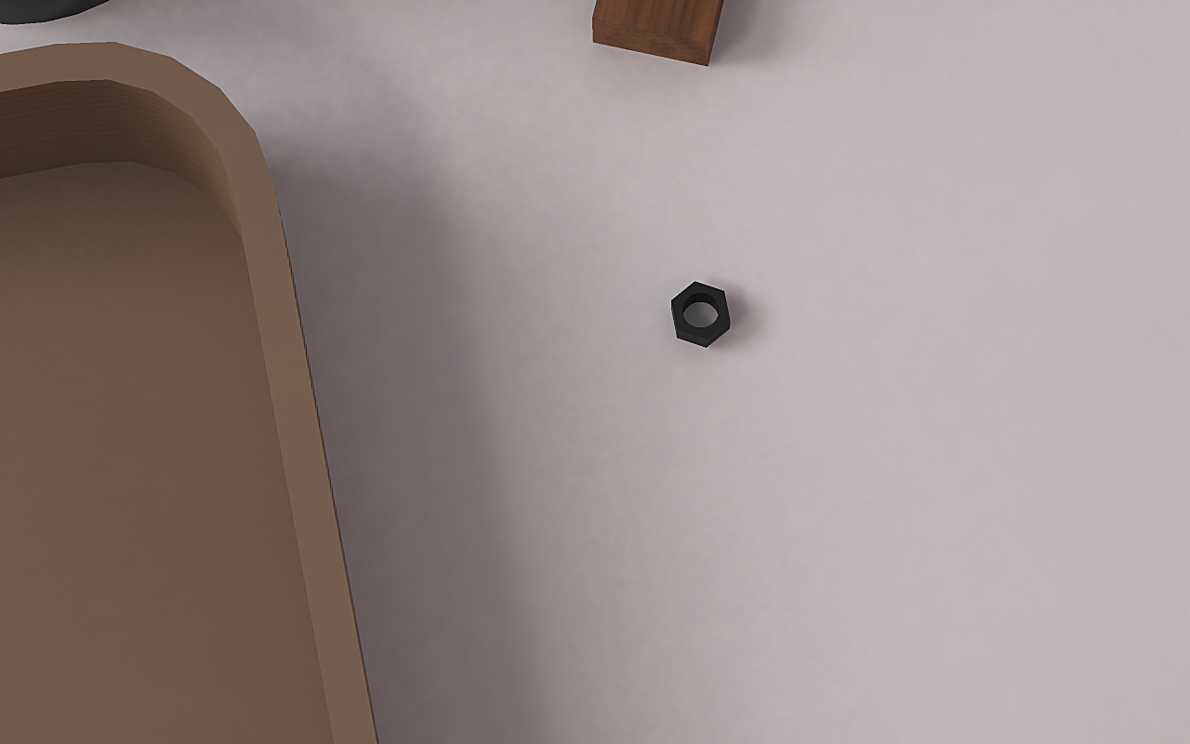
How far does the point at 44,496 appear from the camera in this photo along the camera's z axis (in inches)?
35.52

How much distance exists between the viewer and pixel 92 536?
2.952ft

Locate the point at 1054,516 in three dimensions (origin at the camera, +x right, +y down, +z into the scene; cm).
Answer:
(8.1, 2.5, 90.2)

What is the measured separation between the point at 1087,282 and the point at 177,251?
163 millimetres

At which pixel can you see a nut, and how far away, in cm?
(706, 297), 91.2 cm

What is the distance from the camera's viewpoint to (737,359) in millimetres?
911

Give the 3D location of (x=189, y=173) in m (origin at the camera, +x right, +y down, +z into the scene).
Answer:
(-0.072, -0.035, 0.914)

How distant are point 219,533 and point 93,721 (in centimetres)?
4.0

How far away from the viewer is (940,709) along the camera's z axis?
0.891 meters

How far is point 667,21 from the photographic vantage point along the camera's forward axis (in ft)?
3.015

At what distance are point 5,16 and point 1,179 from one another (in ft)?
0.102

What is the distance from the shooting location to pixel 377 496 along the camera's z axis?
90.4 centimetres

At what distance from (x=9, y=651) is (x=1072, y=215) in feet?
0.670

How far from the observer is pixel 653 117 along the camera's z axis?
92.6cm

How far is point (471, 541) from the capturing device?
2.958ft
